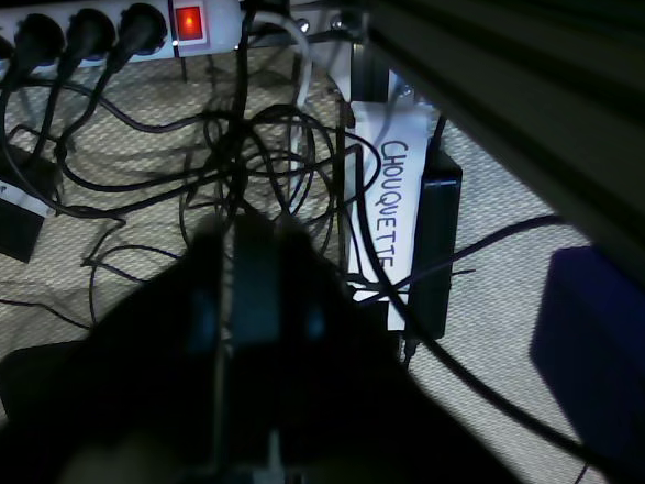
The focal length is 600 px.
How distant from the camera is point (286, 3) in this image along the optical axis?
0.504 meters

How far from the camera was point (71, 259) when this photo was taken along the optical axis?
1.994ft

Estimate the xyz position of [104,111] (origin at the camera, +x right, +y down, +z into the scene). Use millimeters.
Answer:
(-206, -122, 554)

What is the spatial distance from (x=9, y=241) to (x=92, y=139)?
0.442 ft

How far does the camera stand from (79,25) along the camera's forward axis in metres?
0.490

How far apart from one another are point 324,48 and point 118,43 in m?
0.172

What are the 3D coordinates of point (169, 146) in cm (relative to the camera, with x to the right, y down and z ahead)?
(-15.0, -9.2, 57.9)

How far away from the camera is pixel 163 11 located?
0.501m

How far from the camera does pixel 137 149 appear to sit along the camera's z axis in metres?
0.576

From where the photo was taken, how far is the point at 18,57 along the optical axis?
0.489 m

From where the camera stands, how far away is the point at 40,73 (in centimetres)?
50.7

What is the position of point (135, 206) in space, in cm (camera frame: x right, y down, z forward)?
(-19.1, -3.6, 59.6)

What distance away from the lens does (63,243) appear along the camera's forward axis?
600mm

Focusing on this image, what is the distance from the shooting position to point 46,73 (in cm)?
50.9
